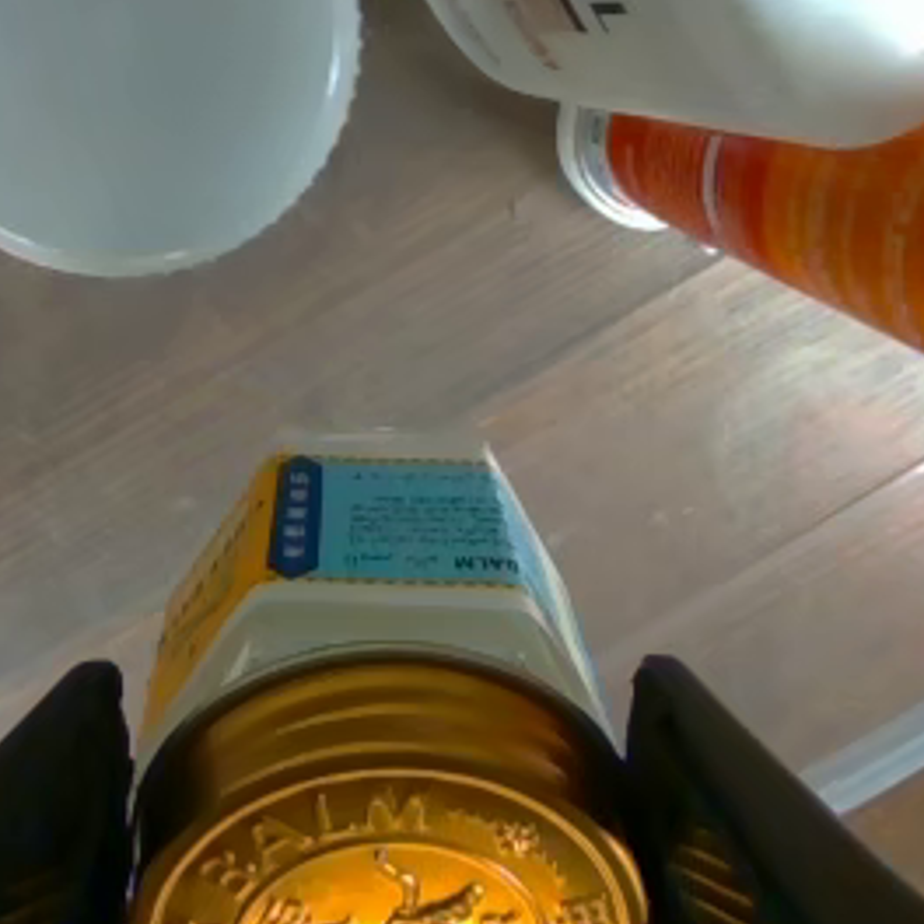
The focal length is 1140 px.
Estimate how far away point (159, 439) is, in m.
0.198
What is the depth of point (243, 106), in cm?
12.1
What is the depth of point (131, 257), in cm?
12.5
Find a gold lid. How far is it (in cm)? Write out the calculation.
Position in the image: (376, 806)
Opposite edges: (141, 803), (610, 803)
Apparent size = 610 − 141 = 469 px
True size ≈ 3.3 cm
Distance = focal length × true size ÷ apparent size = 1140 × 3.3 ÷ 469 = 8.0 cm
